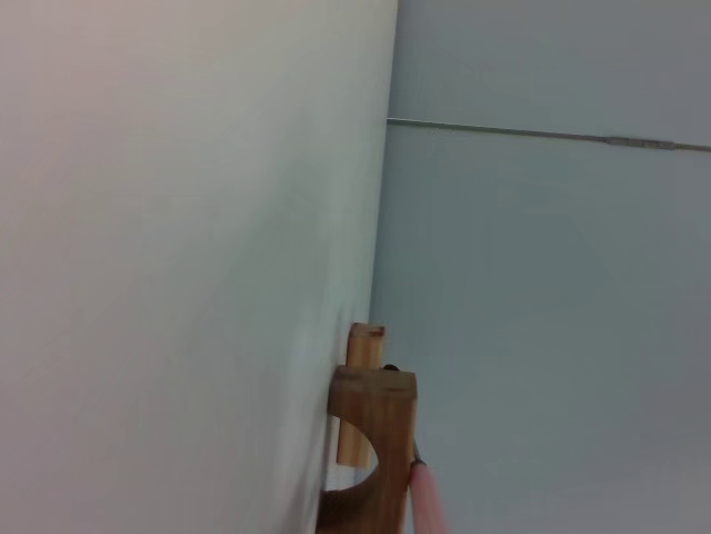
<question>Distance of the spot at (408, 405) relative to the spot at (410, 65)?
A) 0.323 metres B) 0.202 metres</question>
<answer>A</answer>
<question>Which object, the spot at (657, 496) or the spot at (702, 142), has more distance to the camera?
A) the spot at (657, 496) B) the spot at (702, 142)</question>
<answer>A</answer>
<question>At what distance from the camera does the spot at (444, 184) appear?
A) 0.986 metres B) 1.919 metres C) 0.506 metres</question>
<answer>C</answer>
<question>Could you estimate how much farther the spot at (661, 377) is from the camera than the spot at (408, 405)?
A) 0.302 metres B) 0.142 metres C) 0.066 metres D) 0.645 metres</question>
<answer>A</answer>
